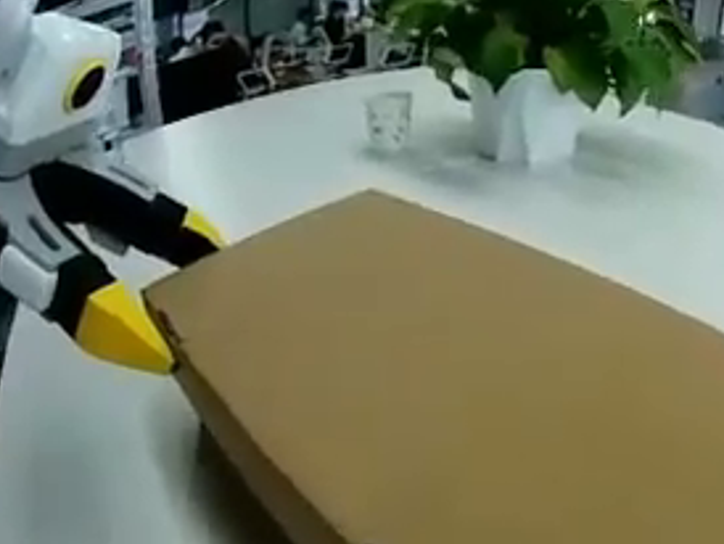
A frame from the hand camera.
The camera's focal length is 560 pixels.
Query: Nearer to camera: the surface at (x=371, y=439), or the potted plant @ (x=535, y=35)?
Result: The surface at (x=371, y=439)
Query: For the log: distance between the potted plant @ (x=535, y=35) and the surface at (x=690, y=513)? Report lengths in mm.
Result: 579 mm
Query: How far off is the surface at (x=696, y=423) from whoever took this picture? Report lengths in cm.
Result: 12.7 cm
